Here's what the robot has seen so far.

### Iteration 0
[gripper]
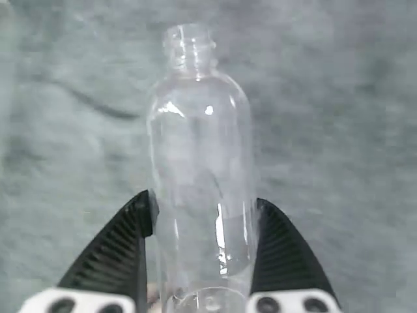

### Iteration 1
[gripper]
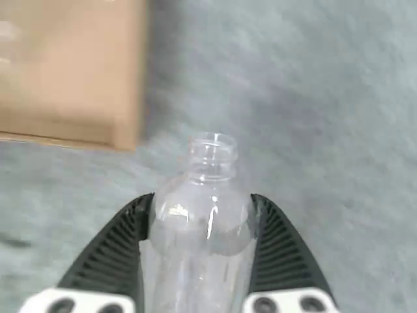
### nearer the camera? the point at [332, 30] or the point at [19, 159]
The point at [19, 159]

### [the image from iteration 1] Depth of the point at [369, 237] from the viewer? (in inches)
9.8in

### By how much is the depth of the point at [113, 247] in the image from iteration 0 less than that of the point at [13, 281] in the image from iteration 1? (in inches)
4.8in

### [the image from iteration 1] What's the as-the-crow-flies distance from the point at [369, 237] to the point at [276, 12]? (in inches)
8.0in

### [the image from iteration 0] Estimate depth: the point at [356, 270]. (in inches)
7.6in

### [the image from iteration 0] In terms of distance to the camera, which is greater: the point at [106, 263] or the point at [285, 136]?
The point at [285, 136]

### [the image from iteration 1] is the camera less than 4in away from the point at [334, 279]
No

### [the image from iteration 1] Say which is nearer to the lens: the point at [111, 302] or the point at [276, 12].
The point at [111, 302]

